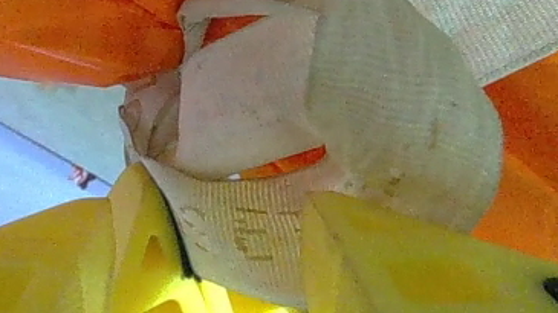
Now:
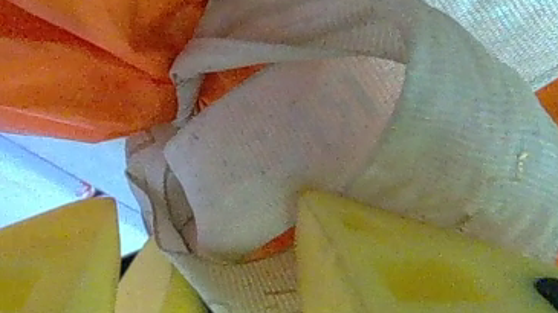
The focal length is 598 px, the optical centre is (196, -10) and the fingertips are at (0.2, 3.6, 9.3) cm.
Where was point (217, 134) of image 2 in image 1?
[219, 68]
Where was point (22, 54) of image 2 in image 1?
out of view
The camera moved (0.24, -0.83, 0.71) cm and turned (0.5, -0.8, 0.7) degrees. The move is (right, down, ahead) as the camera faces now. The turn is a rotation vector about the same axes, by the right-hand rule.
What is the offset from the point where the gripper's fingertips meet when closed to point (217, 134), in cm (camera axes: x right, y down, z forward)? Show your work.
Match in image 1: (219, 68)
Lens distortion: small
Without the rotation = (219, 68) rotated by (-0.5, 0.8, -0.7) degrees = (228, 73)
Parallax in y = 73 - 134 = -61 px
Pixels from centre = 73 - (-10) = 83 px
Depth = (focal length * move down - pixels from centre * move ahead) / parallax = (598 * (-0.83) - 83 * 0.71) / (-61) = (-496.34 - 58.93) / (-61) = -555.27 / (-61) = 9.1 cm
Right of the camera = (x - centre x) * depth / focal length = (217 - 196) * 9.1 / 598 = 0.3 cm
Down from the camera = (y - centre y) * depth / focal length = (134 - (-10)) * 9.1 / 598 = 2.2 cm
Offset = (right, down, depth) - fingertips = (0.3, 2.2, 9.1) - (0.2, 3.6, 9.3) = (0.1, -1.4, -0.2) cm
Would the fingertips close on that exact spot? maybe
